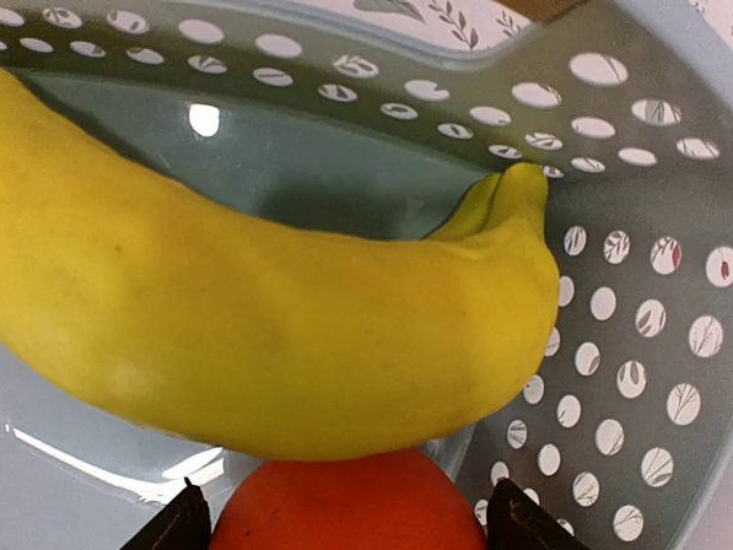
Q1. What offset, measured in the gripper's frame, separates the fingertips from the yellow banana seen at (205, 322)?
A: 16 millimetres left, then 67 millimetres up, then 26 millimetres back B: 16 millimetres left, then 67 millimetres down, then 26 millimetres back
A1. A: 16 millimetres left, then 67 millimetres up, then 26 millimetres back

